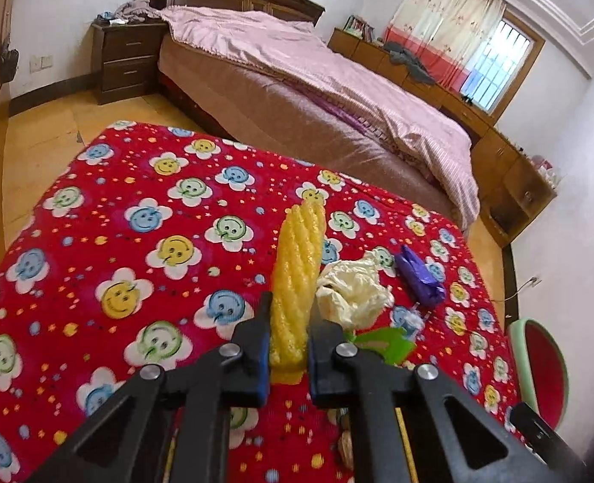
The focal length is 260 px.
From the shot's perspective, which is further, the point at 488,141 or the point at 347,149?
the point at 488,141

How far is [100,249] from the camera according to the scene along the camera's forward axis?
157mm

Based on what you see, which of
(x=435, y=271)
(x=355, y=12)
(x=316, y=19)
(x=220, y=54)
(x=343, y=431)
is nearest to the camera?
(x=343, y=431)

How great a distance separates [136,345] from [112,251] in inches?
2.94

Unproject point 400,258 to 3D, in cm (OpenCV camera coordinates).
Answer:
(11.0, 1.8, 26.5)

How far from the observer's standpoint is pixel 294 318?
97mm

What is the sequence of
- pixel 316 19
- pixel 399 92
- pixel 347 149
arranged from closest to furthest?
pixel 347 149
pixel 399 92
pixel 316 19

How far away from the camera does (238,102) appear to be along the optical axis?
1.011m

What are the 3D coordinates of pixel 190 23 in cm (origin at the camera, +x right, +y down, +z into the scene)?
(-65.3, -133.6, 109.5)

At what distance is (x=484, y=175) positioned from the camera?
2.320 meters

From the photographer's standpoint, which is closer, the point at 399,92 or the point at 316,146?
the point at 316,146

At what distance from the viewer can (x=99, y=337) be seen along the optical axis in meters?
0.122

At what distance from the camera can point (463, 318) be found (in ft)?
0.858

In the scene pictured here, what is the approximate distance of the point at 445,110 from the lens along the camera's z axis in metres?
2.415

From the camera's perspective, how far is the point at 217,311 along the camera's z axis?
6.71 inches

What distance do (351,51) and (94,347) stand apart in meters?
3.683

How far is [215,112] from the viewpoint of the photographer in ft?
3.644

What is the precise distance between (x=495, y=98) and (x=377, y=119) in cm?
304.0

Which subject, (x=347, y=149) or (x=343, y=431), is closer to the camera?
(x=343, y=431)

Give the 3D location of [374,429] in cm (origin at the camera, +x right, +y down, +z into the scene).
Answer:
(1.8, 4.3, 4.6)

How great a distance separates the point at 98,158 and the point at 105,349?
0.647 feet

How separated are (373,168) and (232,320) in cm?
77.5

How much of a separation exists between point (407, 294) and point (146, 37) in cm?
175.8
